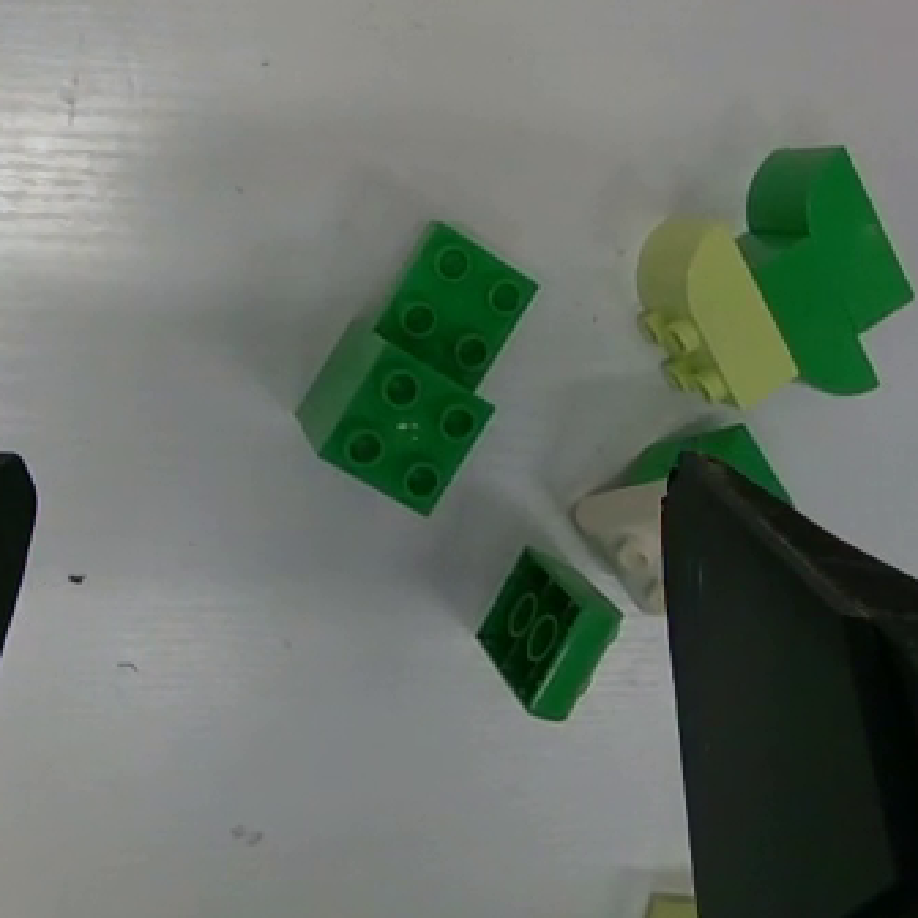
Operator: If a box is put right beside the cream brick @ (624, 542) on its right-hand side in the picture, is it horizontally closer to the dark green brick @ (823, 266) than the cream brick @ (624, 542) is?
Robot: Yes
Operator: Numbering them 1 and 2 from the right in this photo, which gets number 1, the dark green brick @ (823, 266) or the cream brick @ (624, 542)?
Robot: The dark green brick
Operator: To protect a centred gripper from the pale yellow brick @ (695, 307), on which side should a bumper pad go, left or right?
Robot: Right
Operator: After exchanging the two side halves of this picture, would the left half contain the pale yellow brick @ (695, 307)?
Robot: Yes
